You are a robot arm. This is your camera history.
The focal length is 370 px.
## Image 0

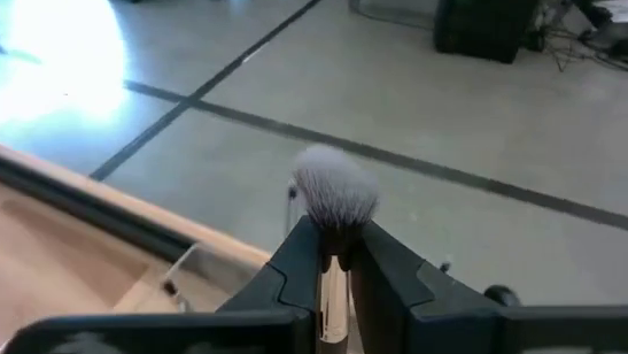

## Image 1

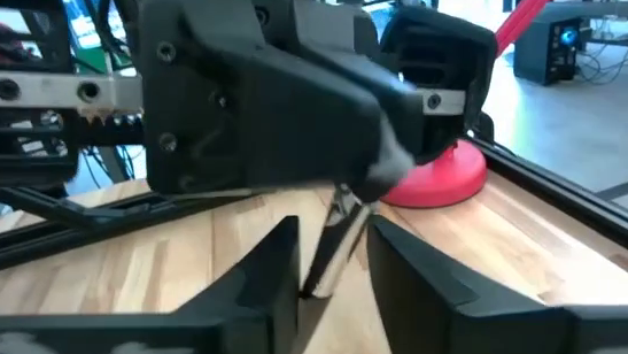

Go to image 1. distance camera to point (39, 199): 0.4 metres
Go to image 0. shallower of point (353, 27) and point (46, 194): point (46, 194)
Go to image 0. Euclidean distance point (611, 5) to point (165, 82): 3.0 metres
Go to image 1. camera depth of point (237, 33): 0.1 metres
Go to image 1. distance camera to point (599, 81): 2.8 metres
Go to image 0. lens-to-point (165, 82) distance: 2.1 metres
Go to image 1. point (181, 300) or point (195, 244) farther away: point (195, 244)
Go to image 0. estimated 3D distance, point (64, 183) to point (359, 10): 2.8 metres
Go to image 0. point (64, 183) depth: 0.3 metres
